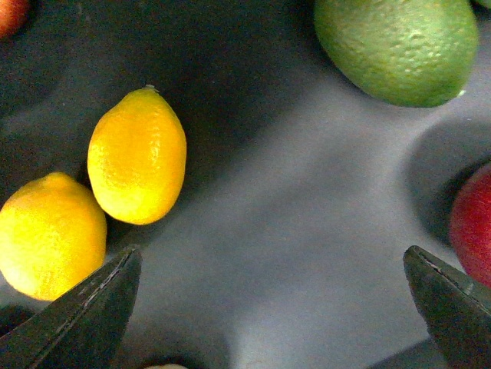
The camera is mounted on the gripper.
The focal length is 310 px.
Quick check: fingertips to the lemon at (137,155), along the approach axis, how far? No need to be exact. 8 cm
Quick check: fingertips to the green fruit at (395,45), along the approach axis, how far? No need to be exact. 8 cm
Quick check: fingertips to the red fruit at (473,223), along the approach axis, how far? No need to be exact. 5 cm
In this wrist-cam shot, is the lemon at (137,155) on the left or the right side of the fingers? left
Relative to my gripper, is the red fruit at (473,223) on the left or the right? right
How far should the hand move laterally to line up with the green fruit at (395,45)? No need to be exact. 6 cm right
